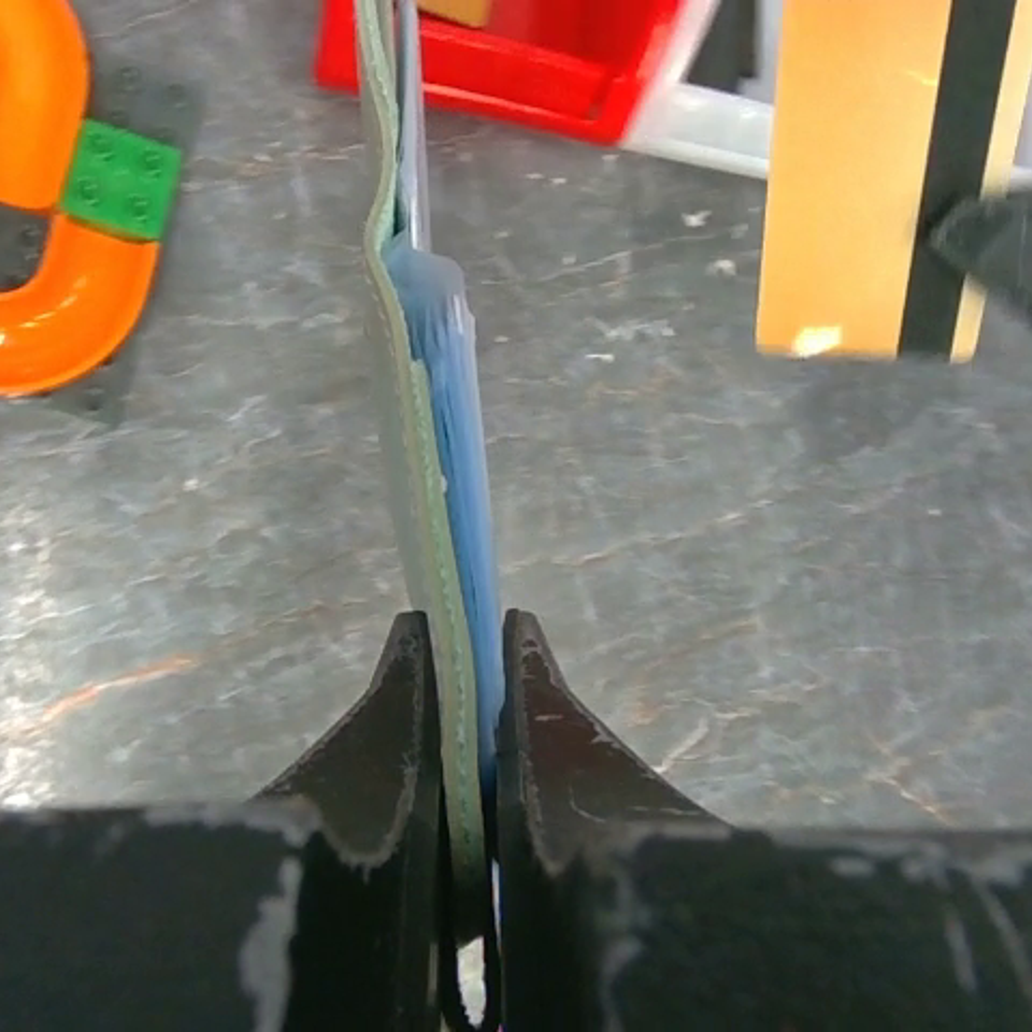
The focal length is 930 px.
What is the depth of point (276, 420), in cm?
34.9
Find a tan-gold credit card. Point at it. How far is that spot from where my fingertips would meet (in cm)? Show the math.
Where the fingertips would meet: at (476, 635), depth ≈ 14.9 cm
Tan-gold credit card: at (899, 69), depth ≈ 20.8 cm
Forward = object depth − fingertip depth = 20.8 − 14.9 = 5.9 cm
Right of the fingertips ≈ 9.5 cm
Down from the fingertips ≈ -12.0 cm
Total distance = √(forward² + right² + down²) = √(5.9² + 9.5² + (-12.0)²) = 16.4 cm
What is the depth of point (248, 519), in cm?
34.7
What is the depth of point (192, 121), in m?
0.336
